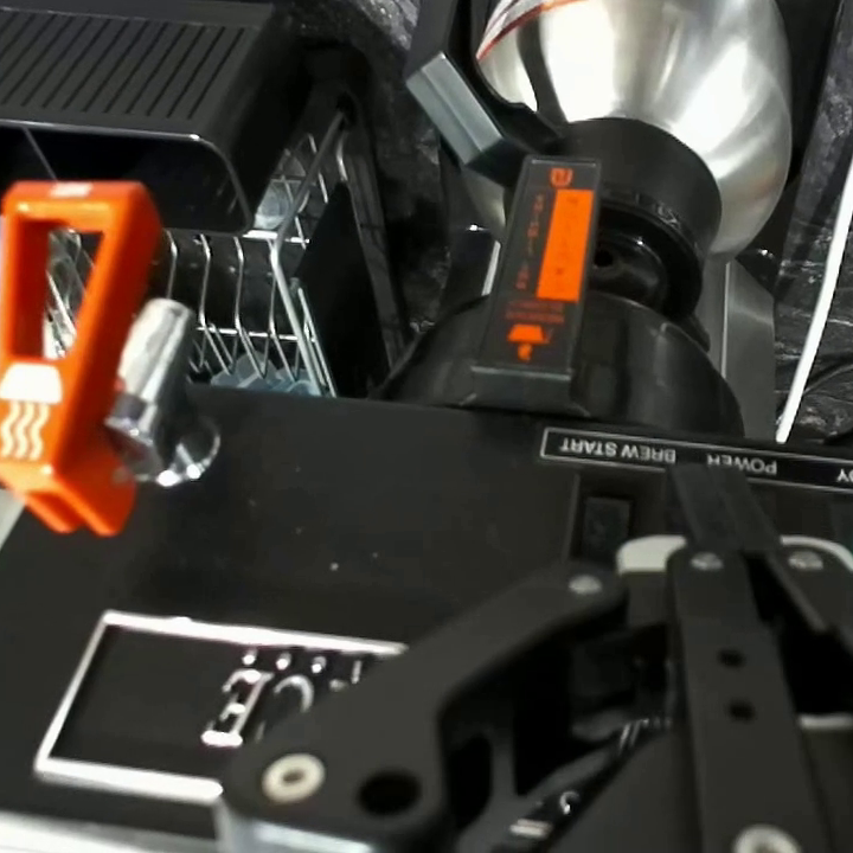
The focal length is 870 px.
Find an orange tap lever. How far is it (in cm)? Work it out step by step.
Location: (55, 457)
Edges: (60, 531), (84, 183)
Apparent size = √((84 − 60)² + (531 − 183)²) = 349 px
True size ≈ 6.6 cm
Distance = focal length × true size / apparent size = 870 × 6.6 / 349 = 16.5 cm
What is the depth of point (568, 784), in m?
0.12
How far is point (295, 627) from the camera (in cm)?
17.6
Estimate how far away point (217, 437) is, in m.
0.20
